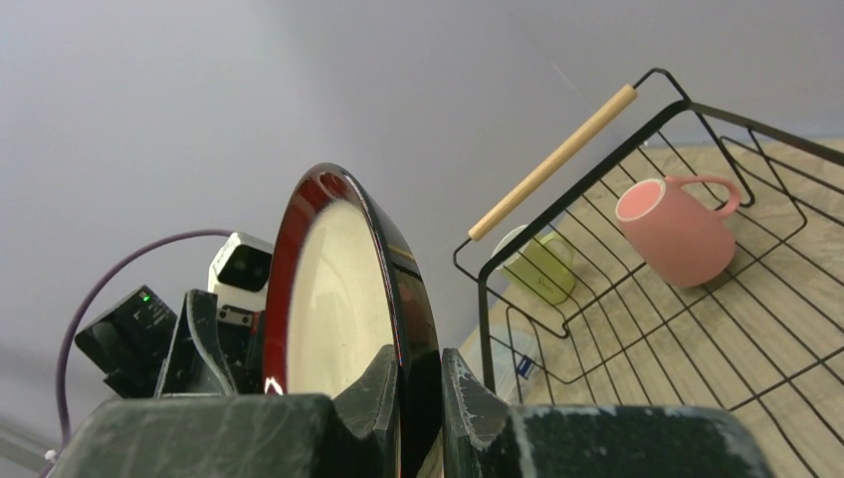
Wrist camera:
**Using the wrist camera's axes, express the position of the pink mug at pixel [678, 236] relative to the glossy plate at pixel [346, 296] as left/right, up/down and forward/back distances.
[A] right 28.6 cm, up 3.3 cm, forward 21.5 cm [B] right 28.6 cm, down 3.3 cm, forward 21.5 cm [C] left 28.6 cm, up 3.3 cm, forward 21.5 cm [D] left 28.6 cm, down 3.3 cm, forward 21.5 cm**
A

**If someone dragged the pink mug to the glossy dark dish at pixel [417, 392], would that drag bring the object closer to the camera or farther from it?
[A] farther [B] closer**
B

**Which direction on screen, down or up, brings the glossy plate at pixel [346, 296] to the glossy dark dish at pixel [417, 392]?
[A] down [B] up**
A

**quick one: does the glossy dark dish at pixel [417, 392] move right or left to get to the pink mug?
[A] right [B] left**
A

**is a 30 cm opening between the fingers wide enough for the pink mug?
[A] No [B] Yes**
B

